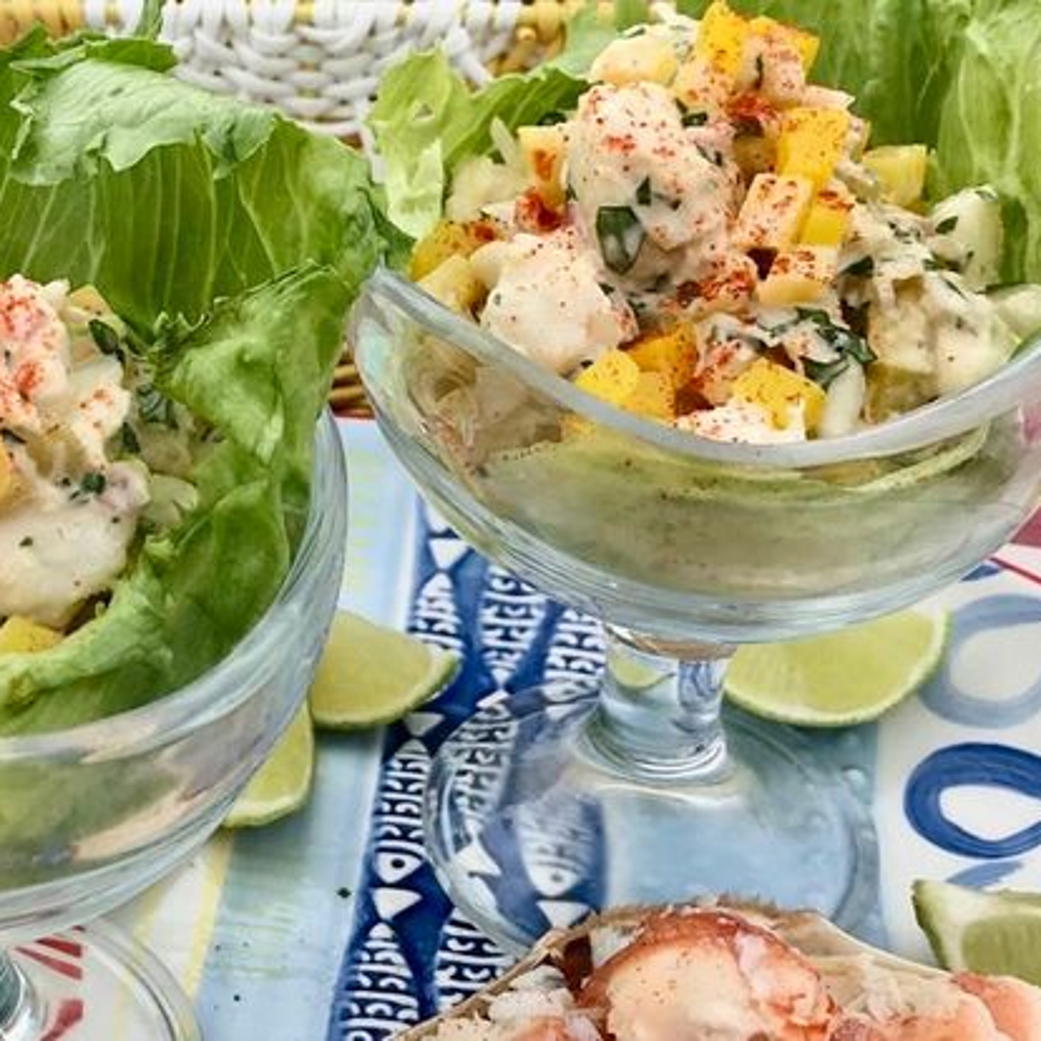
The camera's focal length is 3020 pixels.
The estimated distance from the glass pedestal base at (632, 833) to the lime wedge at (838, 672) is 2 inches.
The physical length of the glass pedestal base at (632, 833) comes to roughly 3 inches.
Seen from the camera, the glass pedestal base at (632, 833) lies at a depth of 20 inches.
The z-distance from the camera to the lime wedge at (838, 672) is 21 inches.
